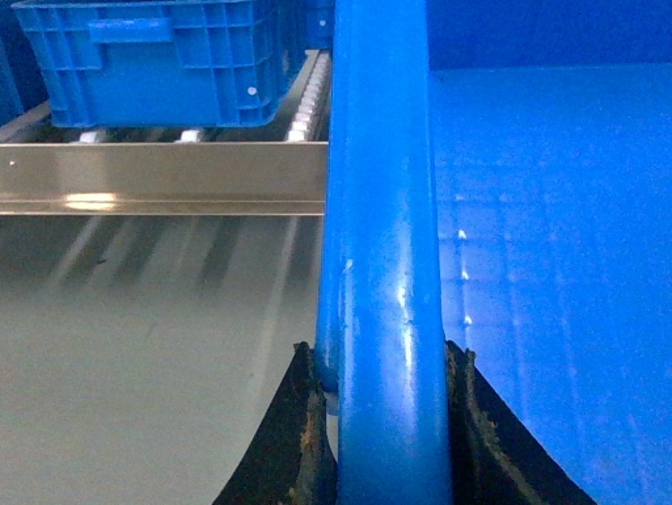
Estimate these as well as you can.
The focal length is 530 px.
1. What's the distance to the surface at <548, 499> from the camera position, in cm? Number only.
6
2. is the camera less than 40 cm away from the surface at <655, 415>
Yes
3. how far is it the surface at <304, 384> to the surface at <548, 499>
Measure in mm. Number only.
35
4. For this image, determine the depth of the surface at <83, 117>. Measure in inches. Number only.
30
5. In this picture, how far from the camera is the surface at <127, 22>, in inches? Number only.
26
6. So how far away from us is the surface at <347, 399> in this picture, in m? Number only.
0.08
